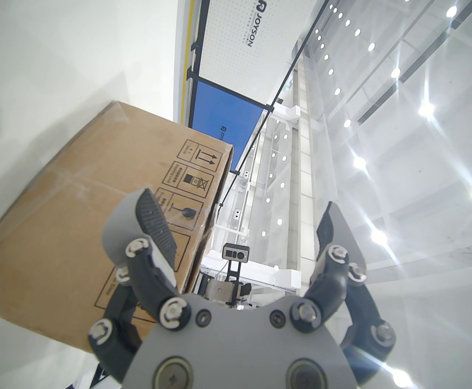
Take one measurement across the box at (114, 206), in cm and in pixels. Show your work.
True size ~ 23.2 cm
Endpoints: (62, 341), (150, 113)
Size in the image = sqrt((150 - 62)**2 + (341 - 113)**2) = 244 px
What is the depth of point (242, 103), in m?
2.286
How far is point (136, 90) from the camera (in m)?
0.245
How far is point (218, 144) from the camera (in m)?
0.235
